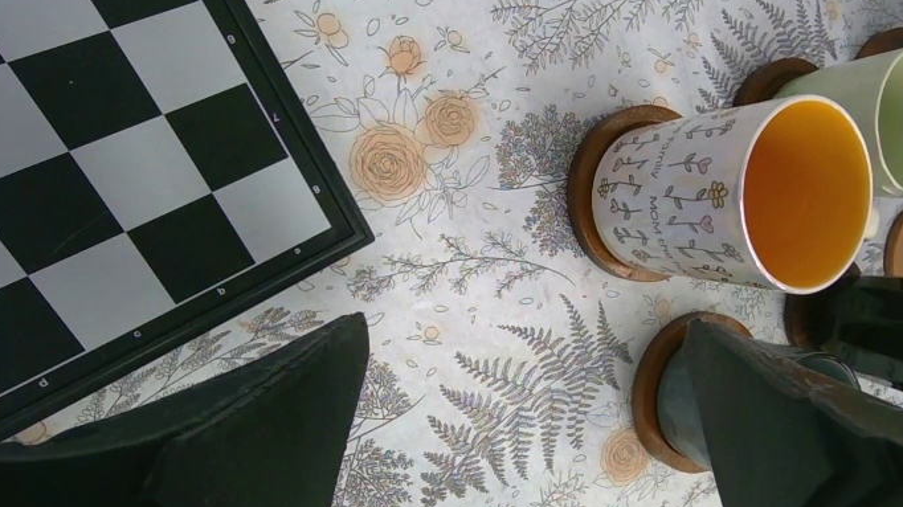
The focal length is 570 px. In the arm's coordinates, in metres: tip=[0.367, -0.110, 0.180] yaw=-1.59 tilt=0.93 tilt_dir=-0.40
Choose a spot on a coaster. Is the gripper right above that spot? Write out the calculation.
Coaster: pixel (664, 344)
Spot straight below the gripper: (391, 289)
Offset right in the image ≈ 0.175 m
Offset up in the image ≈ -0.042 m
Image right, in the arm's axes = (cos(yaw), sin(yaw)) = (cos(-1.59), sin(-1.59)) = (-0.019, -1.000)
Image up, in the arm's axes = (-sin(yaw), cos(yaw)) = (1.000, -0.019)
Move = offset right × image right + offset up × image up = 0.175 × (-0.019, -1.000) + (-0.042) × (1.000, -0.019) = (-0.045, -0.174) m
Goal = tip + move = (0.367, -0.110) + (-0.045, -0.174) = (0.322, -0.284) m
Distance to move = √((-0.045)² + (-0.174)²) = 0.180 m
Lined up (within 0.02 m)? 0.180 ≥ 0.02, so no
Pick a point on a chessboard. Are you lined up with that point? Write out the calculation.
Chessboard: pixel (164, 204)
Spot straight below the gripper: (391, 289)
Offset right in the image ≈ -0.098 m
Offset up in the image ≈ 0.040 m
Image right, in the arm's axes = (cos(yaw), sin(yaw)) = (cos(-1.59), sin(-1.59)) = (-0.019, -1.000)
Image up, in the arm's axes = (-sin(yaw), cos(yaw)) = (1.000, -0.019)
Move = offset right × image right + offset up × image up = -0.098 × (-0.019, -1.000) + 0.040 × (1.000, -0.019) = (0.042, 0.097) m
Goal = tip + move = (0.367, -0.110) + (0.042, 0.097) = (0.409, -0.013) m
Distance to move = √(0.042² + 0.097²) = 0.106 m
Lined up (within 0.02 m)? 0.106 ≥ 0.02, so no
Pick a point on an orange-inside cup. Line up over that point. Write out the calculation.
Orange-inside cup: pixel (808, 175)
Spot straight below the gripper: (391, 289)
Offset right in the image ≈ 0.186 m
Offset up in the image ≈ 0.059 m
Image right, in the arm's axes = (cos(yaw), sin(yaw)) = (cos(-1.59), sin(-1.59)) = (-0.019, -1.000)
Image up, in the arm's axes = (-sin(yaw), cos(yaw)) = (1.000, -0.019)
Move = offset right × image right + offset up × image up = 0.186 × (-0.019, -1.000) + 0.059 × (1.000, -0.019) = (0.055, -0.187) m
Goal = tip + move = (0.367, -0.110) + (0.055, -0.187) = (0.422, -0.297) m
Distance to move = √(0.055² + (-0.187)²) = 0.195 m
Already lined up (within 0.02 m)? 0.195 ≥ 0.02, so no
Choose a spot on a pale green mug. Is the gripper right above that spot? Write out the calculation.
Pale green mug: pixel (870, 89)
Spot straight below the gripper: (391, 289)
Offset right in the image ≈ 0.245 m
Offset up in the image ≈ 0.111 m
Image right, in the arm's axes = (cos(yaw), sin(yaw)) = (cos(-1.59), sin(-1.59)) = (-0.019, -1.000)
Image up, in the arm's axes = (-sin(yaw), cos(yaw)) = (1.000, -0.019)
Move = offset right × image right + offset up × image up = 0.245 × (-0.019, -1.000) + 0.111 × (1.000, -0.019) = (0.106, -0.247) m
Goal = tip + move = (0.367, -0.110) + (0.106, -0.247) = (0.473, -0.357) m
Distance to move = √(0.106² + (-0.247)²) = 0.269 m
Lined up (within 0.02 m)? 0.269 ≥ 0.02, so no
